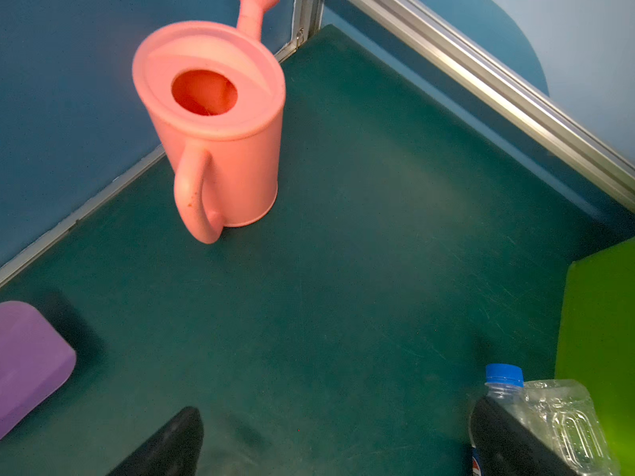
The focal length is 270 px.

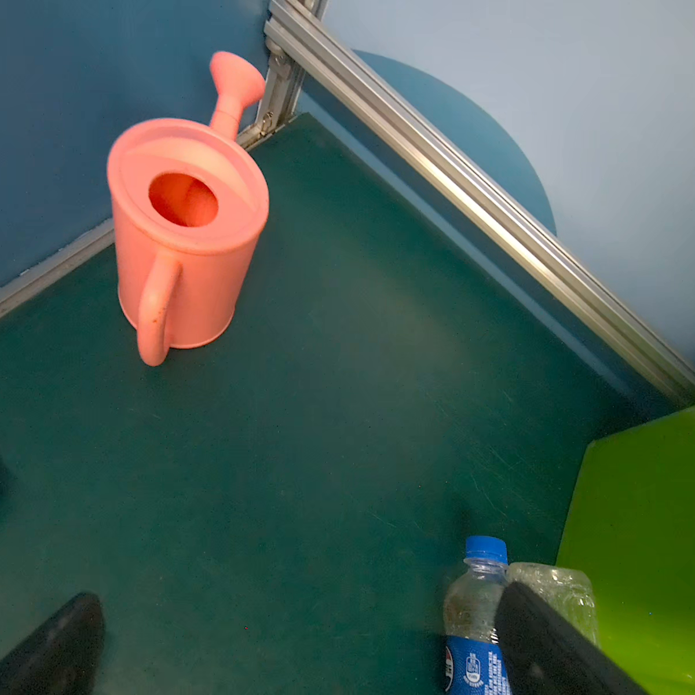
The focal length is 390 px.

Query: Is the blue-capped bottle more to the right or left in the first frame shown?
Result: right
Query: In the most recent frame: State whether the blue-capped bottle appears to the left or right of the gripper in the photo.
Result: right
